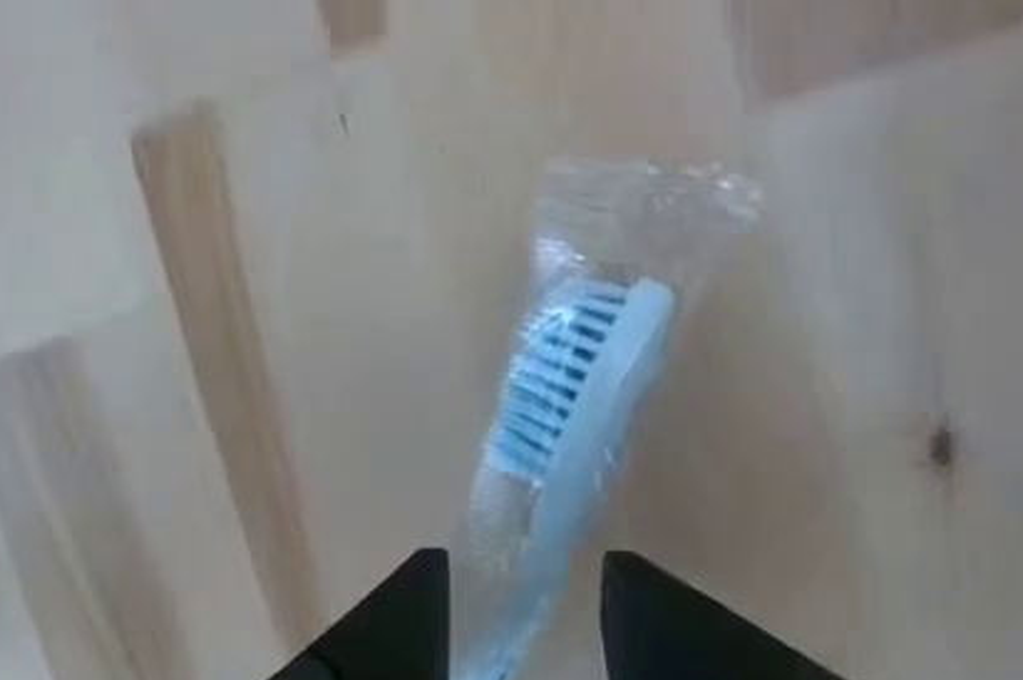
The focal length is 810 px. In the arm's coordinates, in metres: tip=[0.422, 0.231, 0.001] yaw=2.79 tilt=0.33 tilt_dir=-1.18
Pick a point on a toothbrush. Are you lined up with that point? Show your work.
Toothbrush: at (594, 338)
Spot straight below the gripper: (531, 573)
Gap right in the picture ~ 0.008 m
Gap up in the picture ~ 0.033 m
Picture right, in the arm's axes = (cos(yaw), sin(yaw)) = (cos(2.79), sin(2.79)) = (-0.939, 0.344)
Picture up, in the arm's axes = (-sin(yaw), cos(yaw)) = (-0.344, -0.939)
Move = gap right * picture right + gap up * picture up = 0.008 * (-0.939, 0.344) + 0.033 * (-0.344, -0.939) = (-0.019, -0.028) m
Target = tip + move = (0.422, 0.231) + (-0.019, -0.028) = (0.403, 0.203) m
Length of the move = sqrt((-0.019)**2 + (-0.028)**2) = 0.034 m
Lined up (within 0.02 m)? 0.034 >= 0.02, so no
